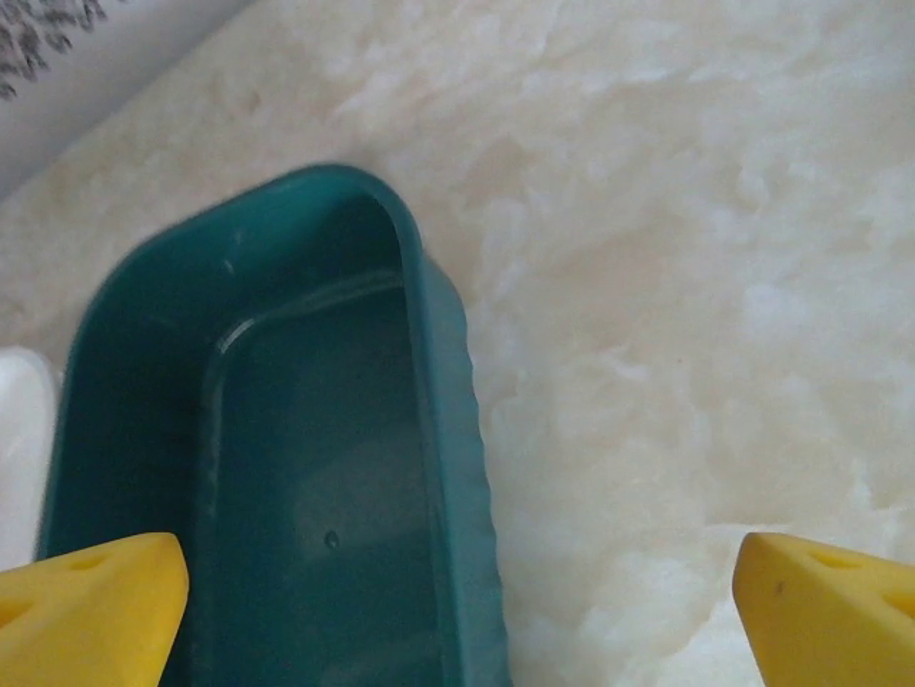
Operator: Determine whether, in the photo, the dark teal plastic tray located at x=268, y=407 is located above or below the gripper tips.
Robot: above
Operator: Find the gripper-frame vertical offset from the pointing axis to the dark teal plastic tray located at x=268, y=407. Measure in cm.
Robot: down: 6.2 centimeters
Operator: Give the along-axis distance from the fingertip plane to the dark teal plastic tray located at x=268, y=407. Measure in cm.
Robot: 15.1 centimeters
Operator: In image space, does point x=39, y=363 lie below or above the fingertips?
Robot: above
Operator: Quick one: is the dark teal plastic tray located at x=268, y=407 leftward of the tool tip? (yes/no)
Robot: yes
